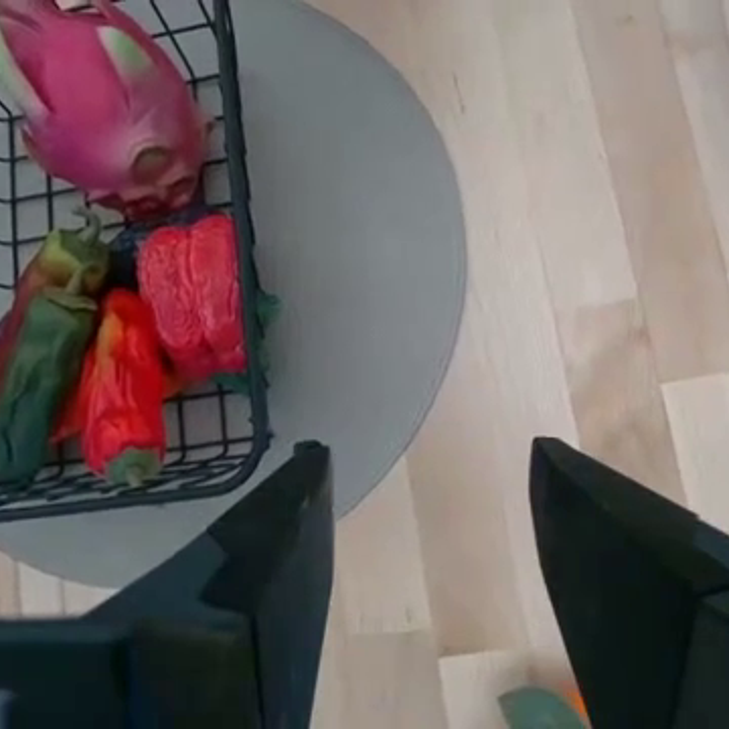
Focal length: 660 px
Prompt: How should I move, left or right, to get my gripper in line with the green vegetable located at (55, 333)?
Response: left

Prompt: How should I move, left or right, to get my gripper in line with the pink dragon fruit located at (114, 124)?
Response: left

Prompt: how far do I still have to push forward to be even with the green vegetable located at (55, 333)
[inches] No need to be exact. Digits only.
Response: 8

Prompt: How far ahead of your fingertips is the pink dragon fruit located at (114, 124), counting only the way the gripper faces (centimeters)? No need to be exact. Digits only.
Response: 25

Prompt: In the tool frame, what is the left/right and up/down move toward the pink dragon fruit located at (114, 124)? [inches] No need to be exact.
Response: left by 5 and up by 2

